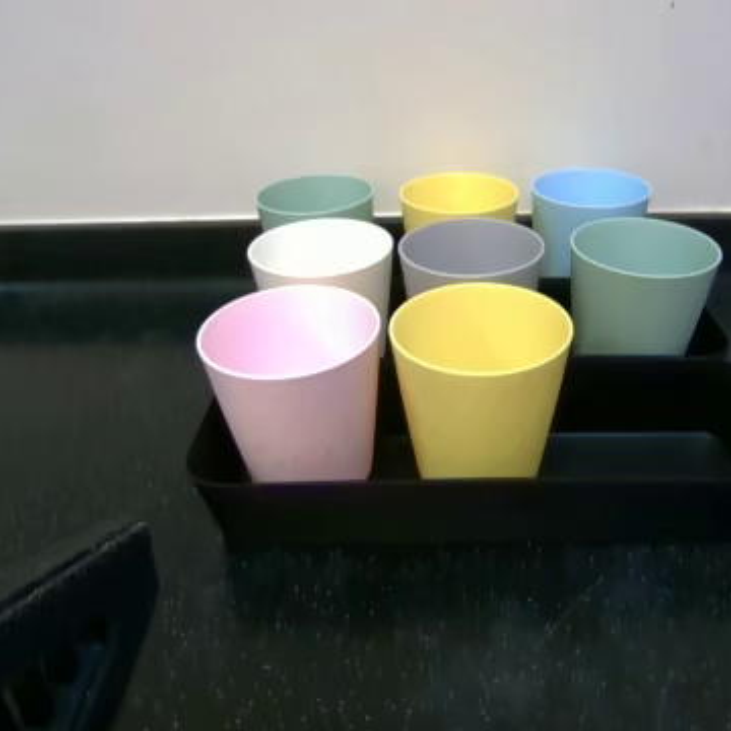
Where in the image can you see any tray?
Answer:
x=675, y=443
Can the camera see the pink cup right now? (Y/N)
Answer:
Y
